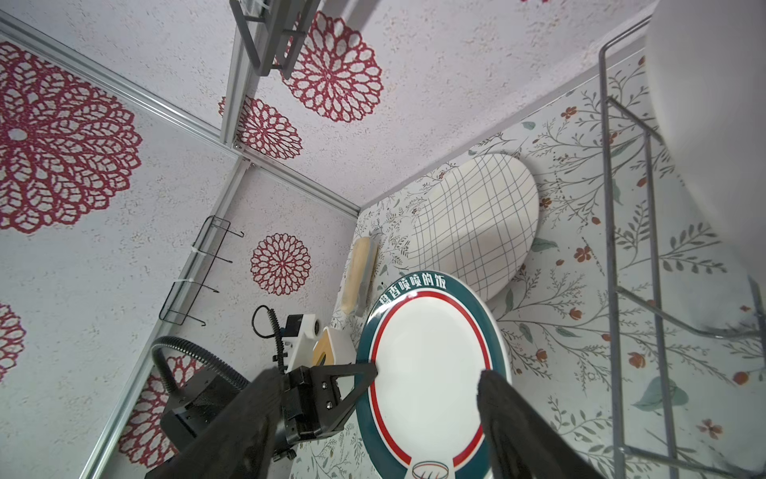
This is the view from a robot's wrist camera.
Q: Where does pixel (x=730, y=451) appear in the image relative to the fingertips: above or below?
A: below
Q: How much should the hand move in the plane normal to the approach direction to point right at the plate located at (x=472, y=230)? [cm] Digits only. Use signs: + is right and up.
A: (14.7, -10.2)
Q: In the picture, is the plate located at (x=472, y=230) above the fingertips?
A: yes
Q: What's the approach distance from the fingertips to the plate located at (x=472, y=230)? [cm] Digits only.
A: 33.4
